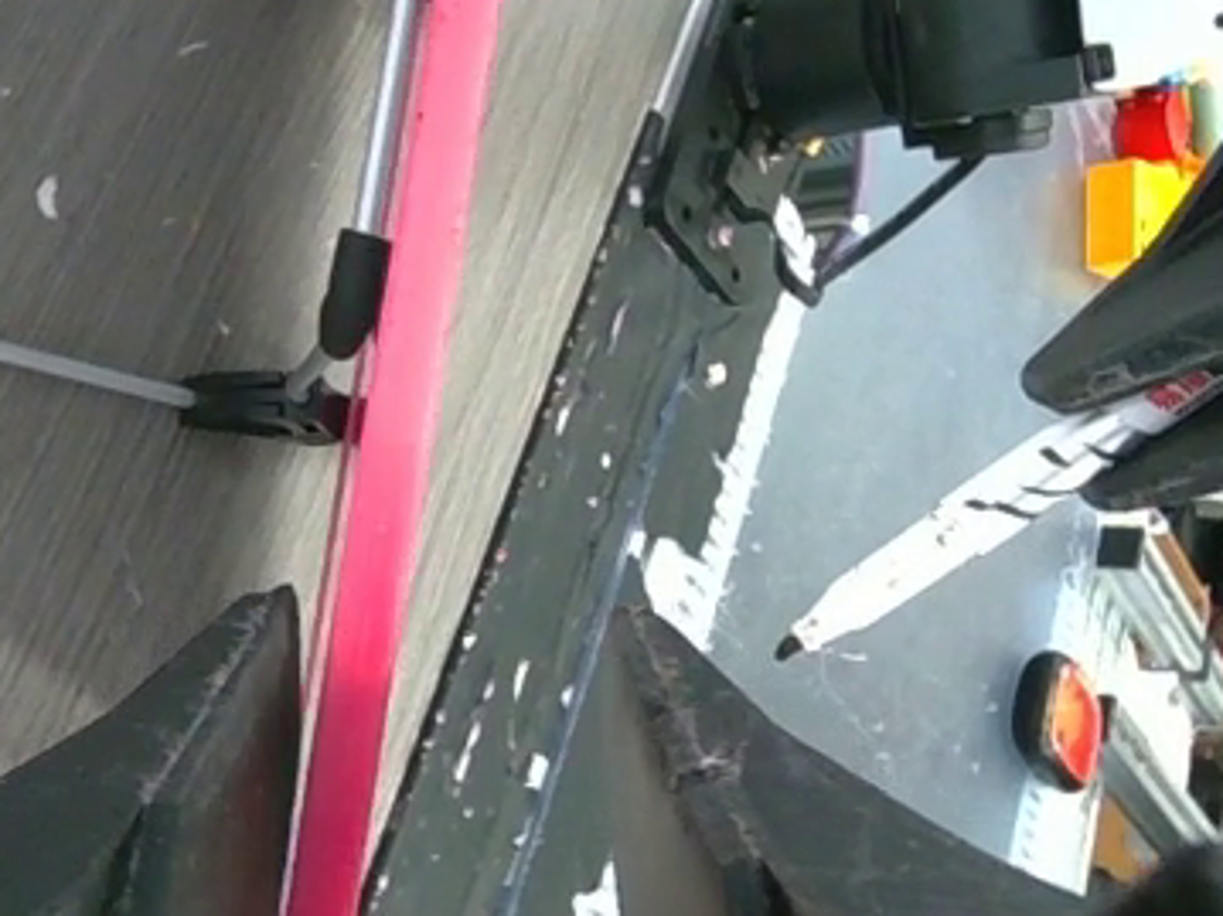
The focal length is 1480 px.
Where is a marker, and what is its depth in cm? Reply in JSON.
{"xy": [1088, 440], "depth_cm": 21.3}
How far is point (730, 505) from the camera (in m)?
0.600
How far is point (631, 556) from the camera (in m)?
0.548
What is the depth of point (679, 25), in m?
0.583
